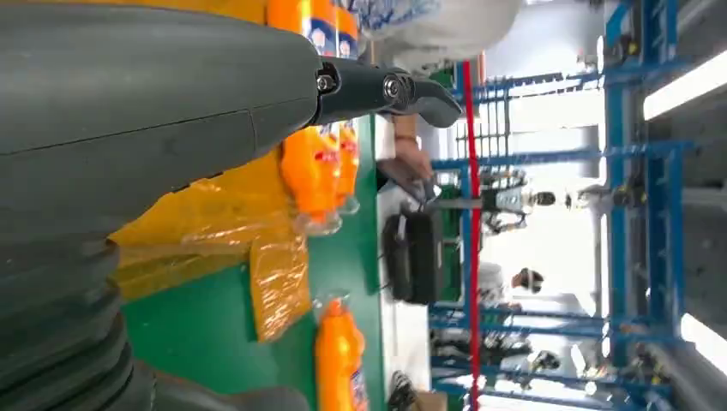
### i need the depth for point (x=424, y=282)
95.6 centimeters.

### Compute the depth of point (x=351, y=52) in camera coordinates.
51.2 centimeters.

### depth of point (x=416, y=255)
95.9 centimeters.

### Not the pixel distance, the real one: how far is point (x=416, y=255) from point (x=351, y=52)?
58.2 centimeters.

